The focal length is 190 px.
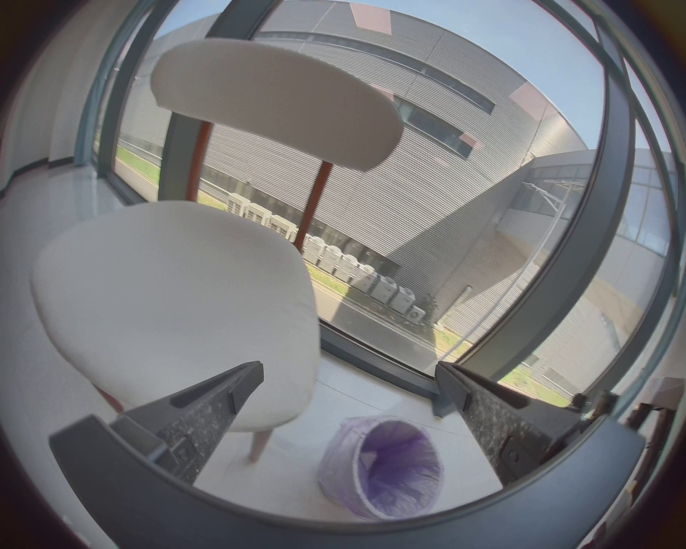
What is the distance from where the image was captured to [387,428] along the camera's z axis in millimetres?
332

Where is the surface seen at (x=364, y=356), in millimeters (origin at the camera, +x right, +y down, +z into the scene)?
(88, 328, 714)

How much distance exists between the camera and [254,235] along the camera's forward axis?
0.30 meters

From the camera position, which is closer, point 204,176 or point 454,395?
point 454,395

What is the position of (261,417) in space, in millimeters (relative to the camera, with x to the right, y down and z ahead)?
(-63, 108, 113)

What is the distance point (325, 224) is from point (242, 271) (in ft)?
1.43

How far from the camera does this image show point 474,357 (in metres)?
0.61

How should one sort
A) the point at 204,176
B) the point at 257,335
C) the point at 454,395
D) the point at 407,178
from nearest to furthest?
the point at 454,395, the point at 257,335, the point at 407,178, the point at 204,176

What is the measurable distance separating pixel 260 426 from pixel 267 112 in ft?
1.40

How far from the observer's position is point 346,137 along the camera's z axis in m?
0.26

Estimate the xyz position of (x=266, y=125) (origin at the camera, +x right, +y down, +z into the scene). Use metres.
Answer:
(-0.141, -0.274, 0.267)

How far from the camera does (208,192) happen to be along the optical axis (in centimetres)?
67.3

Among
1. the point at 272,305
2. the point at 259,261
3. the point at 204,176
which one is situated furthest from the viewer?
the point at 204,176

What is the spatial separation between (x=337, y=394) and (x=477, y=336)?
58.7cm

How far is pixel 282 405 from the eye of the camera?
12.7cm

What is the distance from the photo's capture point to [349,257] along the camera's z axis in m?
0.64

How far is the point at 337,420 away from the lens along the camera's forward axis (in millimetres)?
501

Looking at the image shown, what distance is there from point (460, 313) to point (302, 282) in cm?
62.1

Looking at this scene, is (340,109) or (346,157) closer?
(340,109)

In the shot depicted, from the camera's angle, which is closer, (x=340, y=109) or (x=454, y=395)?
(x=454, y=395)

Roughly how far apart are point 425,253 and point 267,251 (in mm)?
485

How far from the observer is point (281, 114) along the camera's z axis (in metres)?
0.25

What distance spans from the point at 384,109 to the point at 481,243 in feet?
1.65
